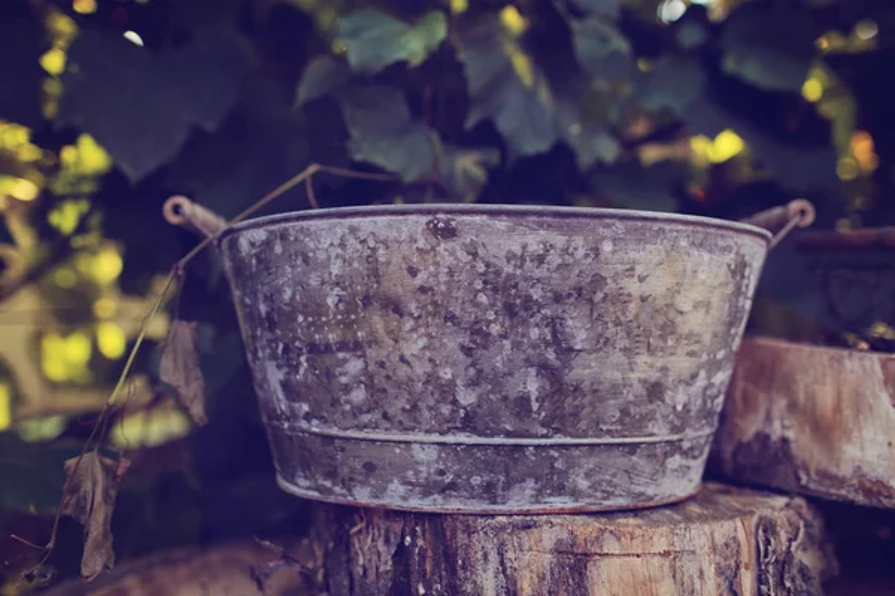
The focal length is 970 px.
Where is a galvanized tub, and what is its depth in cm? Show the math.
Pixel: (492, 350)
Edges: (246, 350), (734, 350)
Span in pixels = 734 - 246 = 488 px
Actual span ≈ 28.8 cm
Distance = focal length × actual span / span in pixels = 970 × 28.8 / 488 = 57.2 cm
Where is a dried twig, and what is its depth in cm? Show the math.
Pixel: (160, 301)
Edges: (14, 537), (312, 164)
Span in pixels = √((312 - 14)² + (537 - 164)²) = 477 px
Actual span ≈ 31.9 cm
Distance = focal length × actual span / span in pixels = 970 × 31.9 / 477 = 64.9 cm
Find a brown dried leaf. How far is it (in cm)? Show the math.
Pixel: (93, 508)
Edges: (88, 453), (96, 575)
Span in pixels = √((96 - 88)² + (575 - 453)²) = 122 px
Actual span ≈ 7.5 cm
Distance = focal length × actual span / span in pixels = 970 × 7.5 / 122 = 59.6 cm
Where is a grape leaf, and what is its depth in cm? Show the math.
Pixel: (149, 93)
Edges: (57, 113), (246, 72)
Span in pixels = √((246 - 57)² + (113 - 72)²) = 193 px
Actual span ≈ 13.6 cm
Distance = focal length × actual span / span in pixels = 970 × 13.6 / 193 = 68.4 cm
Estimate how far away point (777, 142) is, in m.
0.802
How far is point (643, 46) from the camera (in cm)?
84.4
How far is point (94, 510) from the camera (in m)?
0.593
